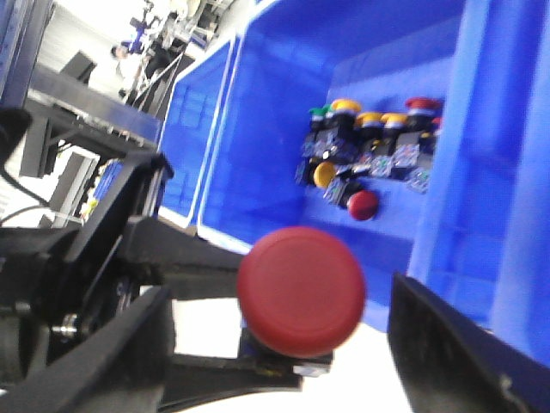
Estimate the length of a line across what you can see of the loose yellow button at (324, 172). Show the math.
Actual size ~ 3.8 cm
Edge pixels: (316, 185), (332, 162)
Apparent size = sqrt((332 - 316)**2 + (185 - 162)**2) = 28 px
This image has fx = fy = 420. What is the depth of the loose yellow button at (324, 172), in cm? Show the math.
Distance from the camera = focal length * actual size / apparent size = 420 * 3.8 / 28 = 57.0 cm
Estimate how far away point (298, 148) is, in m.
0.665
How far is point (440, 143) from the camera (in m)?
0.247
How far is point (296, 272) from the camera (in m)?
0.120
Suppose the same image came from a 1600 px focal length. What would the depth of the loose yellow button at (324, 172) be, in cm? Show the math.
Distance from the camera = focal length * actual size / apparent size = 1600 * 3.8 / 28 = 217.1 cm
